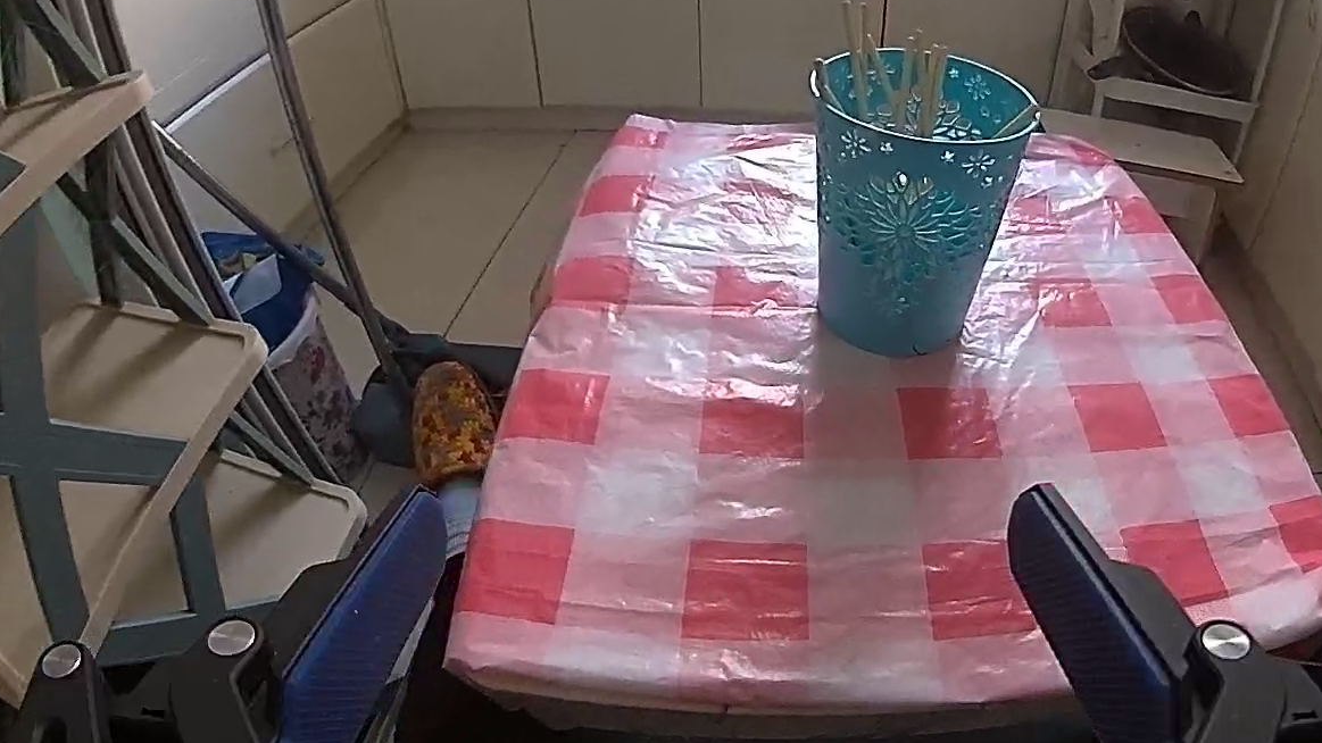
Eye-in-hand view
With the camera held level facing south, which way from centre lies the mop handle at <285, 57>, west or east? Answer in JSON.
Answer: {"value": "east"}
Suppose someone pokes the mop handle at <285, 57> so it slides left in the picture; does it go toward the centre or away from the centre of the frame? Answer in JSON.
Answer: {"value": "away from the centre"}
